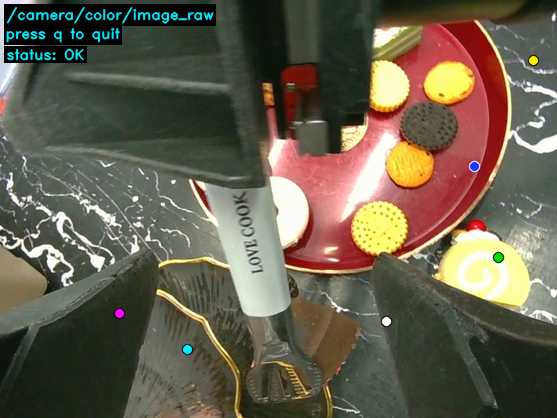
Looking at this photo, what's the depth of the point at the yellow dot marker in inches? Depth: 13.6 inches.
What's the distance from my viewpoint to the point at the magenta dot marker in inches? The point at the magenta dot marker sits about 4.3 inches away.
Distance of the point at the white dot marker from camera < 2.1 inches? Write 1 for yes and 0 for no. 0
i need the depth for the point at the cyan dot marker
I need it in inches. 8.7 inches from the camera.
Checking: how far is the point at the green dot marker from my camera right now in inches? Around 11.2 inches.
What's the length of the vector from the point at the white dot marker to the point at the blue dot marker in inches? I'd say 10.0 inches.
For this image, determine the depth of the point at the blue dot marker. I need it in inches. Estimated at 13.1 inches.
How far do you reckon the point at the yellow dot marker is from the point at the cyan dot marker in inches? About 15.0 inches, straight-line.
